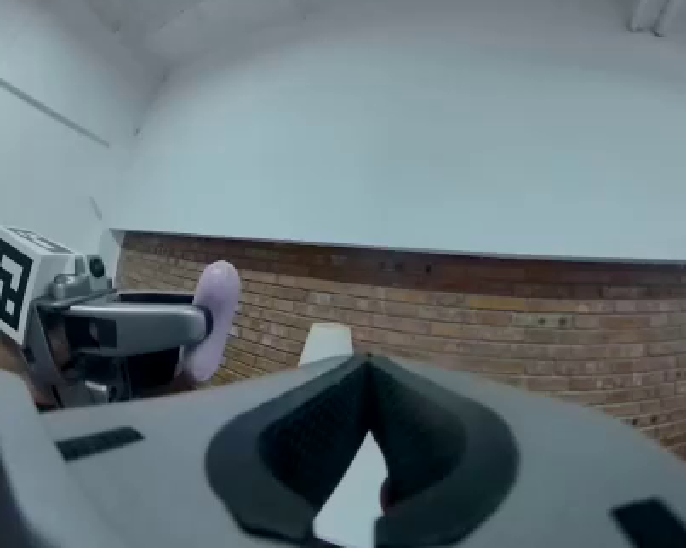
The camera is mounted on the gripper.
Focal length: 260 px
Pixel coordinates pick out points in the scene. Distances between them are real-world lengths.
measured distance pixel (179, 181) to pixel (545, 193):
188 cm
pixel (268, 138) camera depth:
117 cm
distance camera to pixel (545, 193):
69 cm
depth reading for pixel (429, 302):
95 cm
